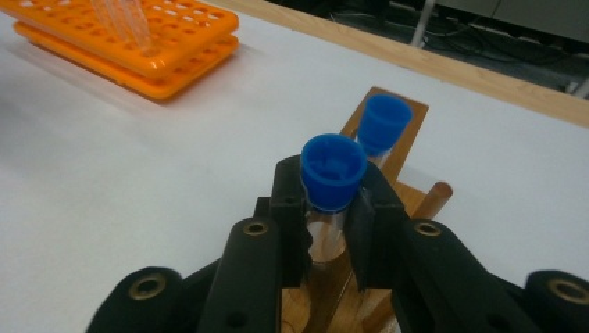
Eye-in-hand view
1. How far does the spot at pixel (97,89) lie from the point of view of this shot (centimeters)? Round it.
30 cm
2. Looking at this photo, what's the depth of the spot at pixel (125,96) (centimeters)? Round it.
30 cm
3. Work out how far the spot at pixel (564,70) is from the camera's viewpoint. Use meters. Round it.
1.55 m
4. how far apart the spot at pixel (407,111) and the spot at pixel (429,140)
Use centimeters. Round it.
19 cm
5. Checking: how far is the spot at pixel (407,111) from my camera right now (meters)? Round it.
0.10 m
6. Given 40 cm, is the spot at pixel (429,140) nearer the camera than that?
yes
